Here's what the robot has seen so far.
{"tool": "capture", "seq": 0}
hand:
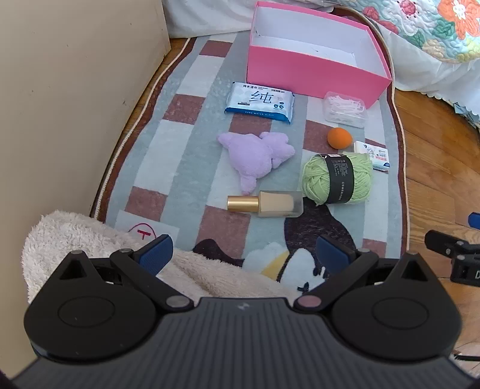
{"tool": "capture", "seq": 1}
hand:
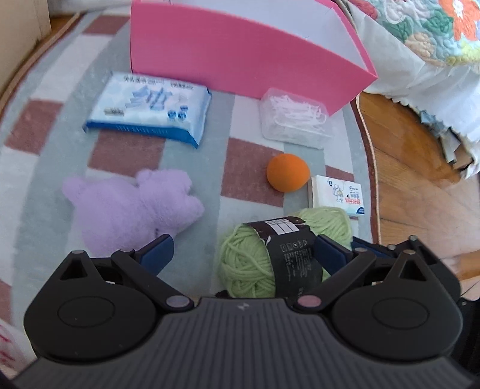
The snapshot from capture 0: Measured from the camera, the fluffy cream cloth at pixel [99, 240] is 19 cm away.
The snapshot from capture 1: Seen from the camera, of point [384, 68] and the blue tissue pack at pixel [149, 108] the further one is point [384, 68].
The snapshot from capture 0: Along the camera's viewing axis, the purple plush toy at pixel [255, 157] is 33 cm out.
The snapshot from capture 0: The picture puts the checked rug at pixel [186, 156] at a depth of 37 cm.
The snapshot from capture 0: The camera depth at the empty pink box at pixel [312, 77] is 37 cm.
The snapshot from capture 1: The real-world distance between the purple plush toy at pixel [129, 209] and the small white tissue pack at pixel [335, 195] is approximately 21 cm.
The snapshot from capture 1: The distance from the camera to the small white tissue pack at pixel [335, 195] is 24 cm.
